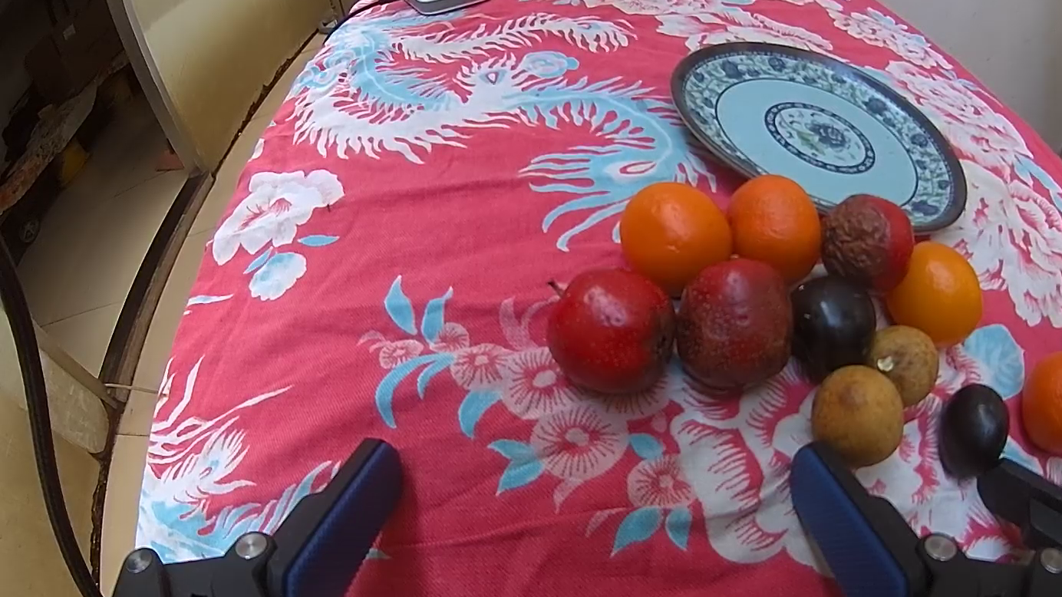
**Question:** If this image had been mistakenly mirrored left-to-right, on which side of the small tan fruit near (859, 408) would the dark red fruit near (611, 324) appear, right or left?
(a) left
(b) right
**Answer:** (b)

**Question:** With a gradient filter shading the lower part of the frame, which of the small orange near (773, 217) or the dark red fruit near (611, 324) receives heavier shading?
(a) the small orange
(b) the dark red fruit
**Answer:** (b)

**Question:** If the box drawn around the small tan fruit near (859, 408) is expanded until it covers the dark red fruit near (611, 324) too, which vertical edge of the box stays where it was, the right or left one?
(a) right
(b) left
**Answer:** (a)

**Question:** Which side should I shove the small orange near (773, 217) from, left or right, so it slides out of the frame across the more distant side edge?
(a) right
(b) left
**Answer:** (a)

